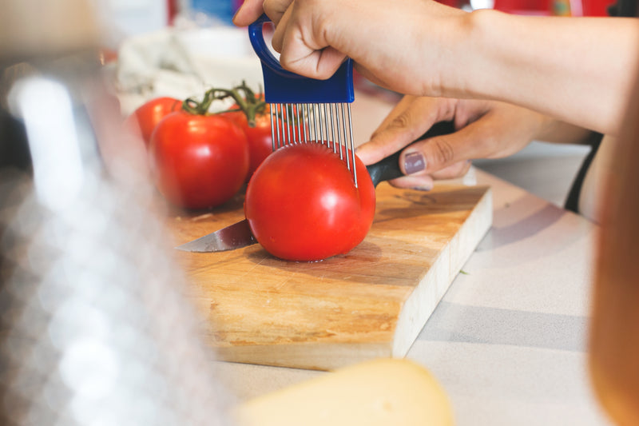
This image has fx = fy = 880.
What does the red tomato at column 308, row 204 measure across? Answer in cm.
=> About 8.4 cm
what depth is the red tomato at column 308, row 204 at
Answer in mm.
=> About 566 mm
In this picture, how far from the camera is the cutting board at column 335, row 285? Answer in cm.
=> About 54.6 cm
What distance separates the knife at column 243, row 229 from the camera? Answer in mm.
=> About 623 mm
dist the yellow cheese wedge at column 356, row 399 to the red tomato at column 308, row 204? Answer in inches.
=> About 7.9 in
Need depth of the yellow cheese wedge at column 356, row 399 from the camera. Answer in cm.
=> About 38.6 cm
